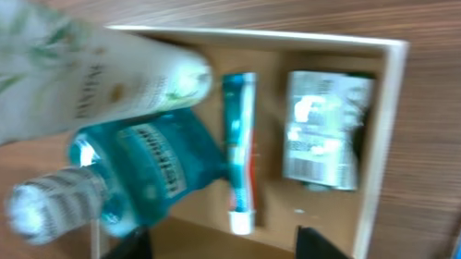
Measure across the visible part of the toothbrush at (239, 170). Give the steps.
Real size: about 14.5 cm
Endpoints: (239, 74), (239, 234)
Size in pixels = 234 - 74 = 160 px
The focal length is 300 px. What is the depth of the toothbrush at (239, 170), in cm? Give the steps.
Distance = focal length * real size / size in pixels = 300 * 14.5 / 160 = 27.2 cm
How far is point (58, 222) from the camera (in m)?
0.140
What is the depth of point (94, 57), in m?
0.143
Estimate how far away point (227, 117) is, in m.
0.267
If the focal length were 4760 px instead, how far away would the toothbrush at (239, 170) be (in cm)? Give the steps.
Distance = focal length * real size / size in pixels = 4760 * 14.5 / 160 = 431.4 cm
